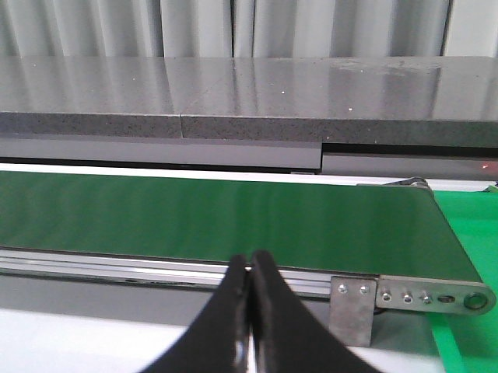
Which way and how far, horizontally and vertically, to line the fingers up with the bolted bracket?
Right by 7.9 centimeters; down by 12.2 centimeters.
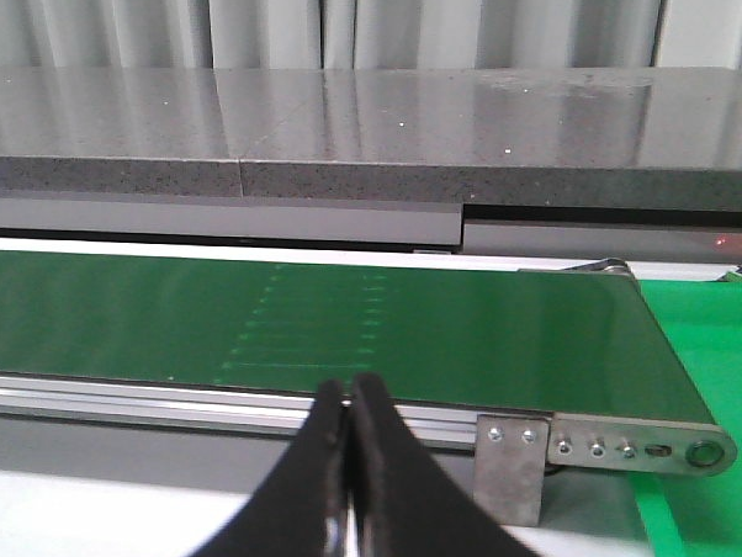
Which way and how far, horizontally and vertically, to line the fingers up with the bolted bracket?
Right by 7.7 centimeters; down by 12.3 centimeters.
